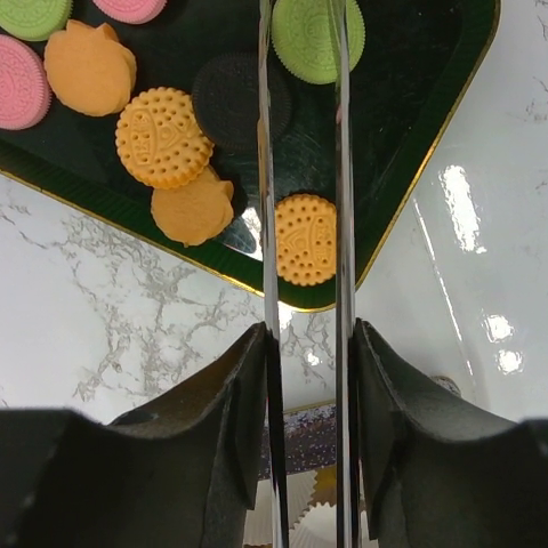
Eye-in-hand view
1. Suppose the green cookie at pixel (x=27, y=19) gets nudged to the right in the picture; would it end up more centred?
yes
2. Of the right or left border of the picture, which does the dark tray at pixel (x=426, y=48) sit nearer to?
right
